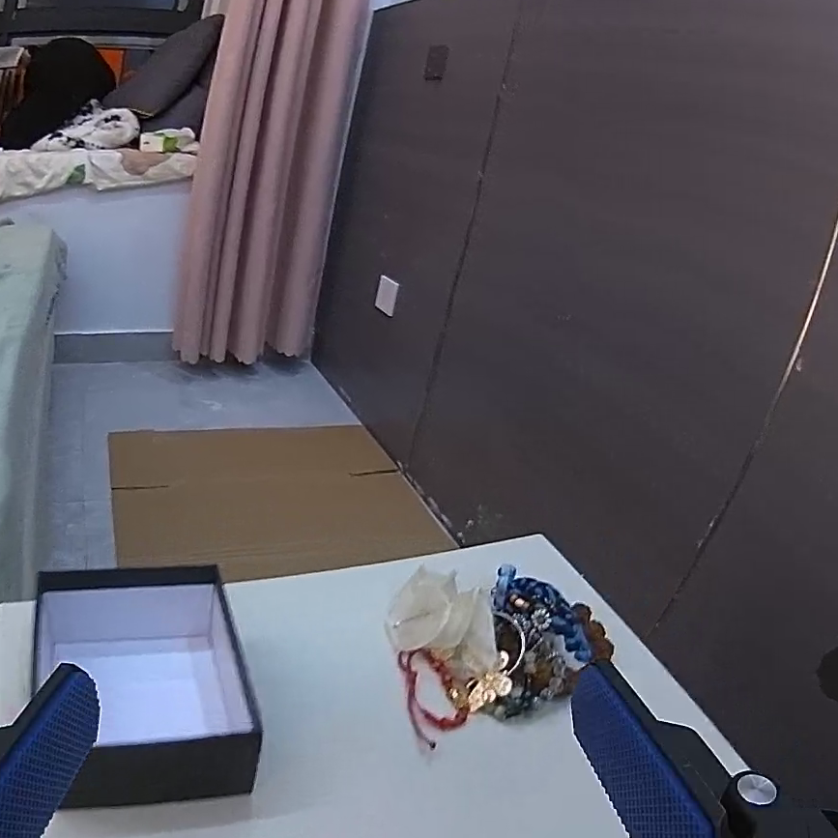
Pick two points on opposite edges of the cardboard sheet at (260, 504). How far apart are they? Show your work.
Actual size ≈ 70.1 cm
Opposite edges: (113, 508), (422, 500)
Size in pixels = √((422 - 113)² + (508 - 500)²) = 309 px
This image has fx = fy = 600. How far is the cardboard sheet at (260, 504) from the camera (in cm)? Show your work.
Depth = focal length × actual size / size in pixels = 600 × 70.1 / 309 = 136.1 cm
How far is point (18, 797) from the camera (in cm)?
7.3
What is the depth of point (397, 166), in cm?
137.1
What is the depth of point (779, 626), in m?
0.59
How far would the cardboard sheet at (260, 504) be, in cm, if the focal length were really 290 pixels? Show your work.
Depth = focal length × actual size / size in pixels = 290 × 70.1 / 309 = 65.8 cm
